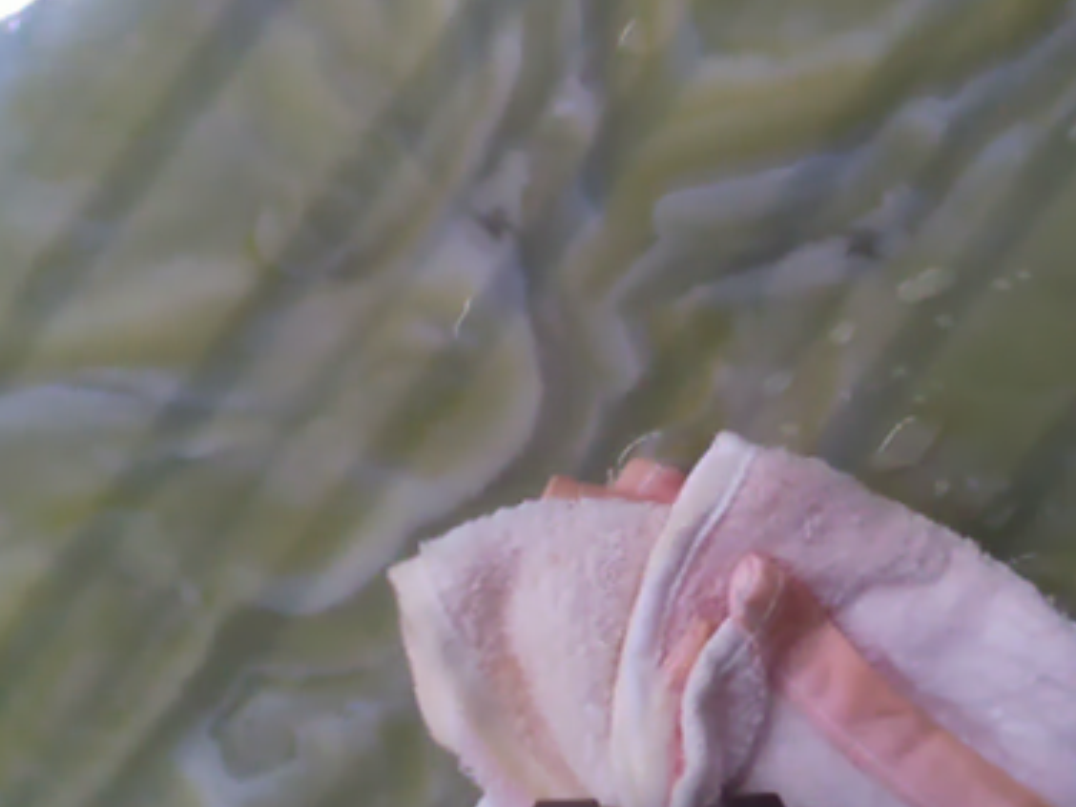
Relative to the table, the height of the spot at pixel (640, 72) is zero centimetres.
